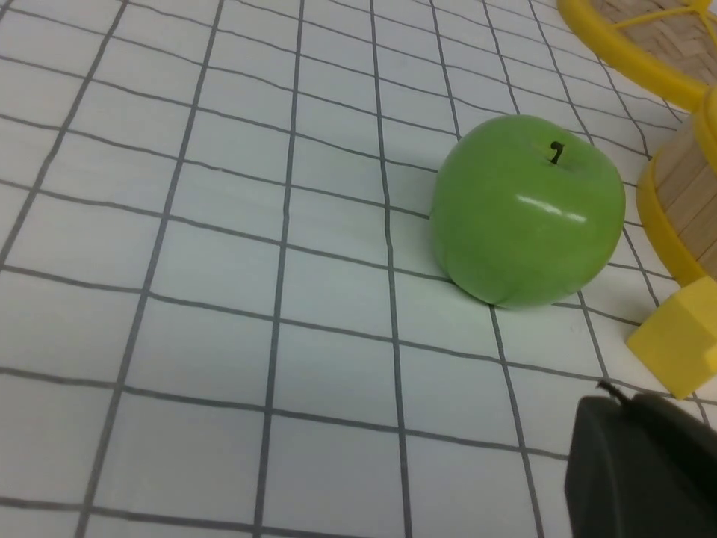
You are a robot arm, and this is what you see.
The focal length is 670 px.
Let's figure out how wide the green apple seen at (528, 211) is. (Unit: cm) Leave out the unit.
8
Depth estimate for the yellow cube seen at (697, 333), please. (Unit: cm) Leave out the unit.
28
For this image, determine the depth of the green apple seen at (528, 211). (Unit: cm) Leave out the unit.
25
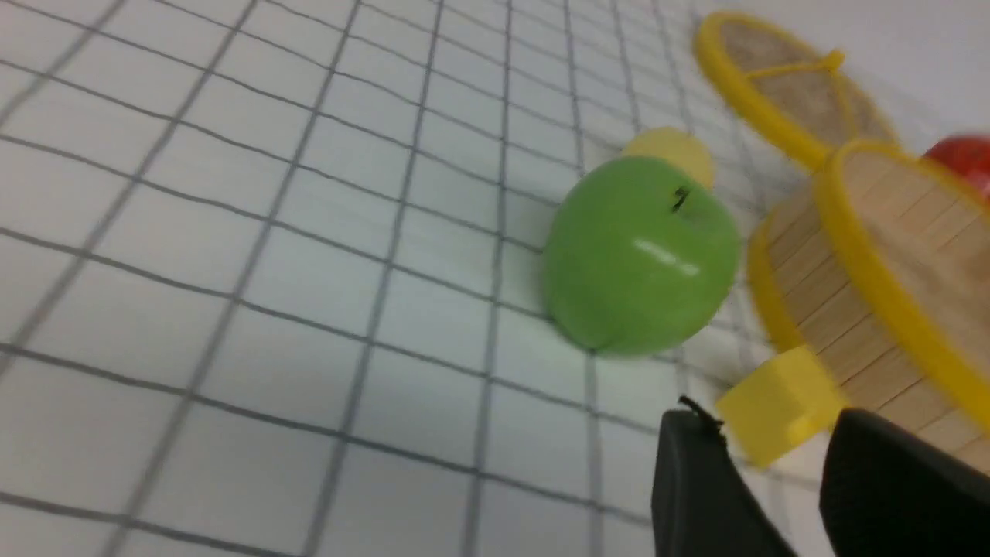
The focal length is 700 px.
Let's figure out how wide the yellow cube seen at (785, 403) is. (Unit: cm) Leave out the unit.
4
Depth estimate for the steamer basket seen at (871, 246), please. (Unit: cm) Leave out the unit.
34
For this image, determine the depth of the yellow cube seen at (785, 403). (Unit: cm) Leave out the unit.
29
